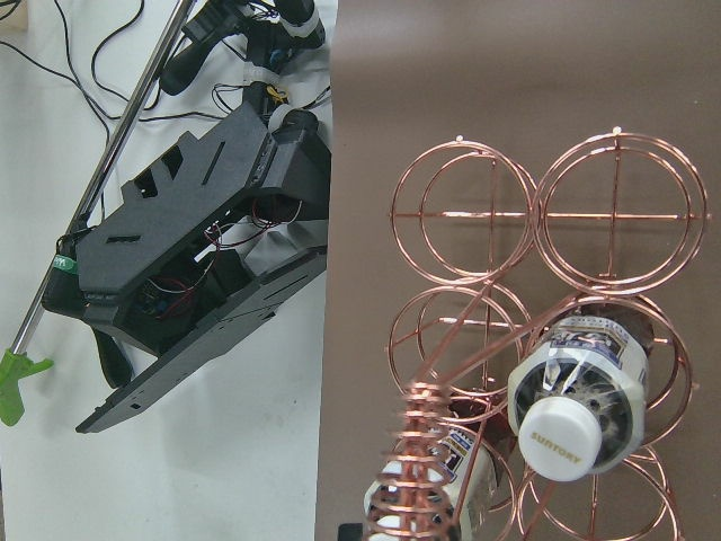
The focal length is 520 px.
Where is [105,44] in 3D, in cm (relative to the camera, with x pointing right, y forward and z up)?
(-35.6, 72.7, 31.9)

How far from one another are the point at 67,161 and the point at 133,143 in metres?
0.138

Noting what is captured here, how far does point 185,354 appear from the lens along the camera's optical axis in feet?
1.800

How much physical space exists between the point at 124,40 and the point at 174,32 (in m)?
0.122

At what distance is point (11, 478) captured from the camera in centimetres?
90.5

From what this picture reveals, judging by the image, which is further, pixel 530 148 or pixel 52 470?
pixel 52 470

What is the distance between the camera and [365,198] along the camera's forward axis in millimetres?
477

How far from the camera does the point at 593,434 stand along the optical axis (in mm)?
241

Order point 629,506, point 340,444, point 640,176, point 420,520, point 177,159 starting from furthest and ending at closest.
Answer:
point 177,159 > point 340,444 > point 629,506 > point 640,176 > point 420,520

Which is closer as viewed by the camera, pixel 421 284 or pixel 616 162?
pixel 616 162

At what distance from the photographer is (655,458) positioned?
1.313 feet

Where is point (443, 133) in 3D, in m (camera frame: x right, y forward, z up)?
(0.069, 0.442, 0.118)

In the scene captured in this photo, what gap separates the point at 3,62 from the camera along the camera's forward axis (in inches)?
31.94

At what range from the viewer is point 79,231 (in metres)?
0.667

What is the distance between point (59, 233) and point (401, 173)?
60.1cm

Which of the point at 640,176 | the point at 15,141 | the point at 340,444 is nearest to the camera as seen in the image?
the point at 640,176

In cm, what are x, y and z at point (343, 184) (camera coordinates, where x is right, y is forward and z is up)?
(-1.7, 48.3, 8.2)

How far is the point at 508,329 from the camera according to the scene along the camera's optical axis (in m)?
0.436

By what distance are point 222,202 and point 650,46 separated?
14.34 inches

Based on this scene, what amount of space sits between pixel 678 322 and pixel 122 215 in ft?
1.715

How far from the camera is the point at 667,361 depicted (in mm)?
394

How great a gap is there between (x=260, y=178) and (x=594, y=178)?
28.0 cm
